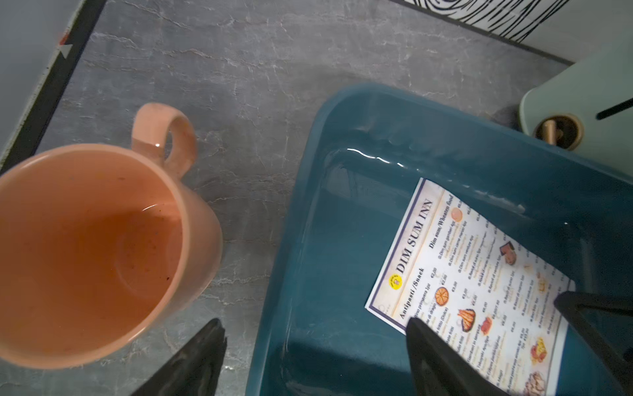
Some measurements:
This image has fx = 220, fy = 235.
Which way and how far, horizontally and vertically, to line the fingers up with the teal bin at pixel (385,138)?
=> 6.6 centimeters right, 4.3 centimeters up
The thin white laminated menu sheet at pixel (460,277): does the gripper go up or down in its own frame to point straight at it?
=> Down
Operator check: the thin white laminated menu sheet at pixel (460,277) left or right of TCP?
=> Right
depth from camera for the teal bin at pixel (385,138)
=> Approximately 20.5 centimeters
